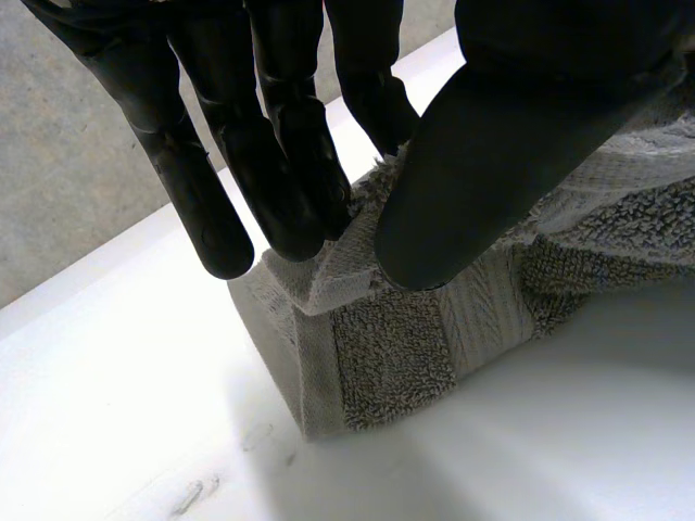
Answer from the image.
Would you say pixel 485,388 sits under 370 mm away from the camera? yes
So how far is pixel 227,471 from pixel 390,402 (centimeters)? 8.8
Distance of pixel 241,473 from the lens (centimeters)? 19.6
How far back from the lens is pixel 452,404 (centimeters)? 17.5
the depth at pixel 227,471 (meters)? 0.200
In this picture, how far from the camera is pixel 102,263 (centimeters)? 57.5
